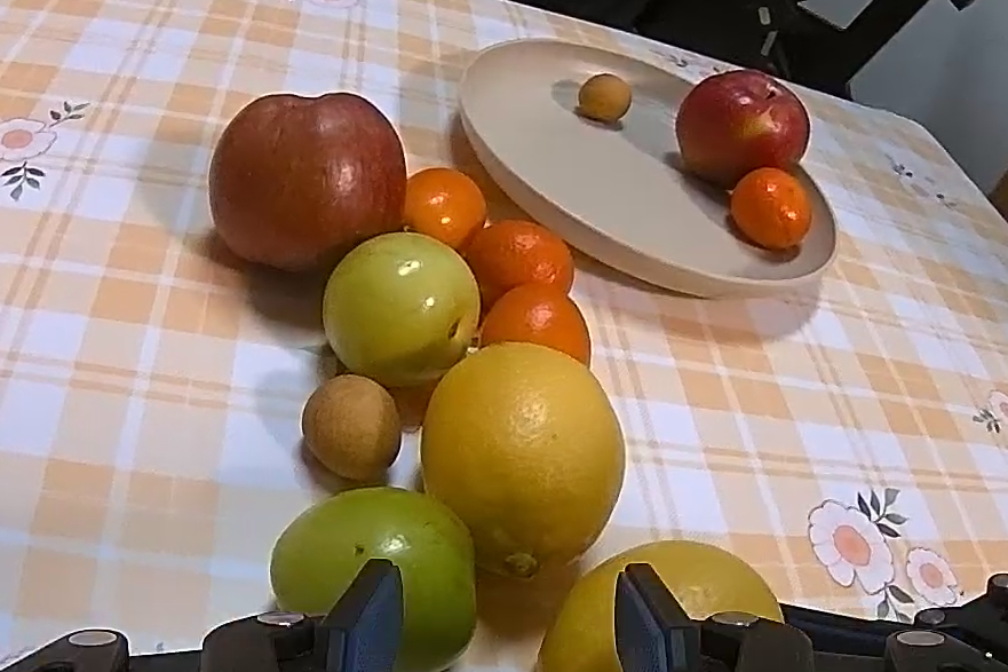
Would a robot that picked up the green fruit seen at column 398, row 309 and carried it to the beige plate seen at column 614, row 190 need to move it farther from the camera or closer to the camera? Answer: Farther.
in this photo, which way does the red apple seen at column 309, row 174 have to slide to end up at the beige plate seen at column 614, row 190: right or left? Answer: Right.
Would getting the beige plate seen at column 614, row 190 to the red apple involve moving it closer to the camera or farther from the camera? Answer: Closer.
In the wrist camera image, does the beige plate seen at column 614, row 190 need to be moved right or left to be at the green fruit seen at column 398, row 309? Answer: Left.
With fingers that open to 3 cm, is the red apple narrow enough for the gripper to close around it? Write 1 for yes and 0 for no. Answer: 0
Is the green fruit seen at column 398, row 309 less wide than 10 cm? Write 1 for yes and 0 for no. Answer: 1
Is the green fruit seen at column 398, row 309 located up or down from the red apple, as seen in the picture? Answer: Down.
